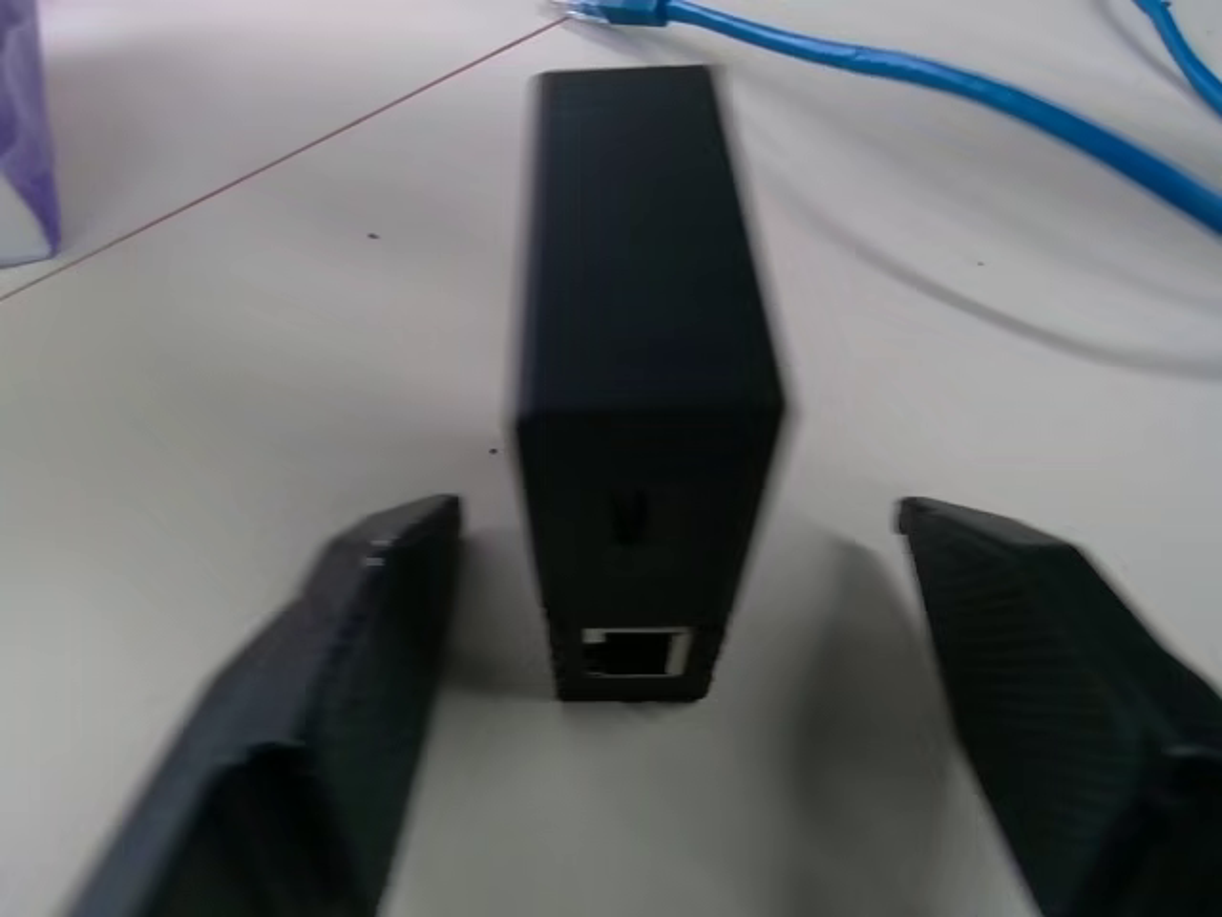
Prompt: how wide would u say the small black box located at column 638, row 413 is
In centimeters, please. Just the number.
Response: 2.0

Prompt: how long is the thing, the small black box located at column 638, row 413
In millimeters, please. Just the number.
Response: 71

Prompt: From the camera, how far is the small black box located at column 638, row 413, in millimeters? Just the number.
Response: 57

